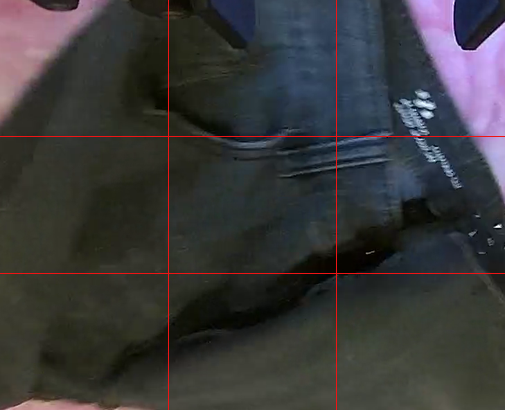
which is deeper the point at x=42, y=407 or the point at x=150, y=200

The point at x=42, y=407 is the more distant one.

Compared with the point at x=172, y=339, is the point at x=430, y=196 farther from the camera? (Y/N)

N

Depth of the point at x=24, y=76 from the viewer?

Looks like 228 mm.

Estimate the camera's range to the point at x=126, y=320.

276 mm.

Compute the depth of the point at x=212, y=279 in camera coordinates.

257 mm.

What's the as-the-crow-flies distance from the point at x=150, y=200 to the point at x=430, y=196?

Roughly 132 mm in a straight line.

